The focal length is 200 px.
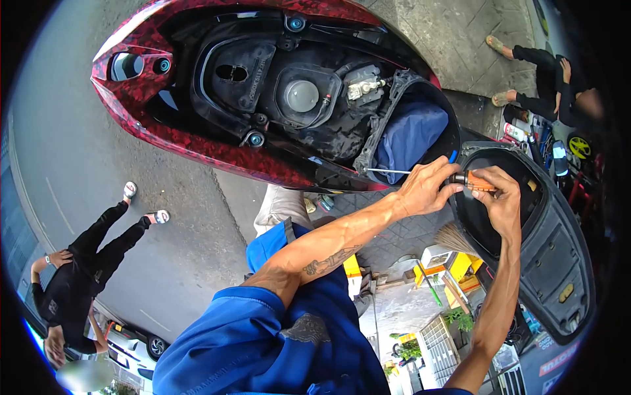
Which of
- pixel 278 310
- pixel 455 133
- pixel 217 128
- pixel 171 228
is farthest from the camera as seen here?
pixel 171 228

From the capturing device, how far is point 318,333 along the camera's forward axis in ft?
0.65

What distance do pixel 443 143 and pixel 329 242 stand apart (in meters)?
0.58

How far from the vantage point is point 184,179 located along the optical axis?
4.297ft

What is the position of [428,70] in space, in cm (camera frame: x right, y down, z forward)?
(27.8, -28.1, 35.0)

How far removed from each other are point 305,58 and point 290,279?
35.7 cm

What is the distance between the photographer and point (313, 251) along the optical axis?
311 millimetres

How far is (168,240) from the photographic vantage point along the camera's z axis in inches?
62.38

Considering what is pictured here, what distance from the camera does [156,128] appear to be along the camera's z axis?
211 millimetres

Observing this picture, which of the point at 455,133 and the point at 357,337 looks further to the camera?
the point at 455,133

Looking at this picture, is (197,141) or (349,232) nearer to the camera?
(197,141)

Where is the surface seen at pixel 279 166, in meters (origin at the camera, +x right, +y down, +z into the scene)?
(-0.053, -0.042, 0.350)

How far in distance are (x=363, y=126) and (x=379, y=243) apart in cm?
148.4

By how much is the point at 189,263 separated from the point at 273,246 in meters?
1.90

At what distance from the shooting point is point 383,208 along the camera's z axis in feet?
1.11

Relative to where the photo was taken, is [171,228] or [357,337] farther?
[171,228]

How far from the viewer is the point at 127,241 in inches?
42.58

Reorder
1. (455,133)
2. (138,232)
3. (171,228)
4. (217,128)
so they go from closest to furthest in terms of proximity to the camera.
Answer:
(217,128)
(455,133)
(138,232)
(171,228)

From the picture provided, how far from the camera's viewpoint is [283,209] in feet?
1.86

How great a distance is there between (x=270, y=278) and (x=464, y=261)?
6.834 ft

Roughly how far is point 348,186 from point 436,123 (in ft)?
1.12

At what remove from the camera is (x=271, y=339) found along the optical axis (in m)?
0.18

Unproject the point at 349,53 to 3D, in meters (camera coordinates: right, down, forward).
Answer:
(0.074, -0.256, 0.309)
